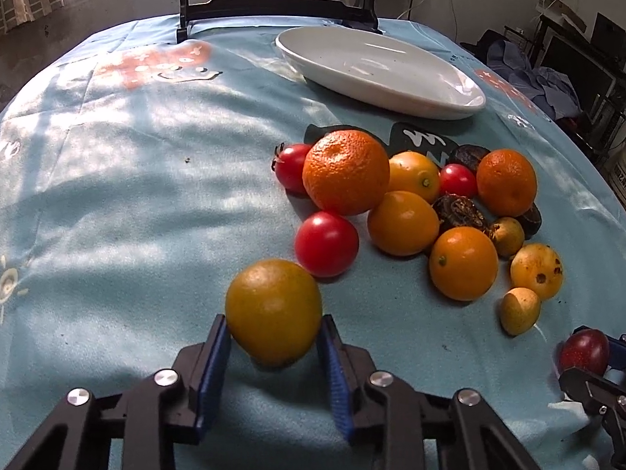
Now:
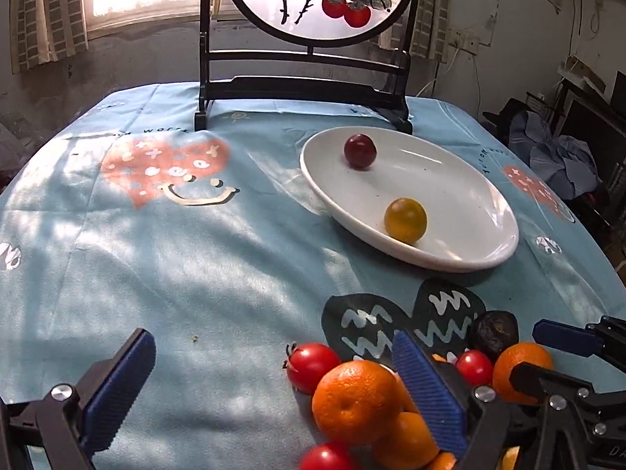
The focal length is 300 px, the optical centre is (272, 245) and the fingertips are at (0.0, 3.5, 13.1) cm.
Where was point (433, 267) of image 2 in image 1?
[403, 106]
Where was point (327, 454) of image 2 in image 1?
[321, 221]
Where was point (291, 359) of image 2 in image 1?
[278, 156]
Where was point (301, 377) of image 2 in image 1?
[289, 169]
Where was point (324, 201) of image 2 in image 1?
[298, 62]
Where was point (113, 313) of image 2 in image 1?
[110, 156]
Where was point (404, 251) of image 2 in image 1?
[373, 87]
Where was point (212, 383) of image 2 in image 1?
[204, 188]
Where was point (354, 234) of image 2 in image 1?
[328, 87]
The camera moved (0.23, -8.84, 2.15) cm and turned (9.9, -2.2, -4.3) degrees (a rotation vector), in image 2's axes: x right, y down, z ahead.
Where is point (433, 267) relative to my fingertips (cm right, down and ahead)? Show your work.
Match in image 1: (403, 106)
Lens distortion: too large to triangulate
Estimated depth ≈ 21.1 cm
Right of the camera ≈ 12.6 cm
Down from the camera ≈ 1.7 cm
Offset = (right, down, depth) - fingertips = (12.6, 1.7, 21.1) - (0.0, 3.5, 13.1) = (12.6, -1.8, 8.0) cm
Would closing now pinch that exact spot? no
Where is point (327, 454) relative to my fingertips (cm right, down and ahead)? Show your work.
Match in image 1: (321, 221)
Lens distortion: too large to triangulate
Estimated depth ≈ 11.6 cm
Right of the camera ≈ 2.6 cm
Down from the camera ≈ 10.0 cm
Offset = (right, down, depth) - fingertips = (2.6, 10.0, 11.6) - (0.0, 3.5, 13.1) = (2.6, 6.5, -1.5) cm
Would closing now pinch that exact spot? no
